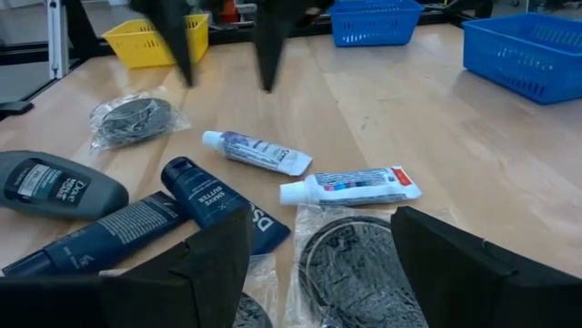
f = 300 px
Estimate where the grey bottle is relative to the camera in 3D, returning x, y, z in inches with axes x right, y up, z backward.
(-6.8, -0.6, -8.4)
